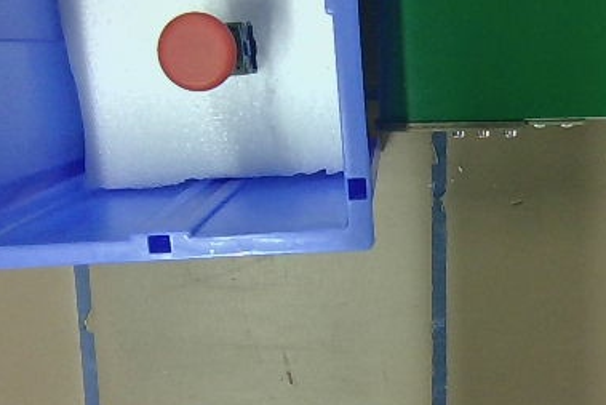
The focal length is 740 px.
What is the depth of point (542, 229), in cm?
48.7
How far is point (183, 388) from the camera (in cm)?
51.3
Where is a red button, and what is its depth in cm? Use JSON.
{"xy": [197, 53], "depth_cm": 36.1}
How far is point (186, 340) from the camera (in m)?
0.507
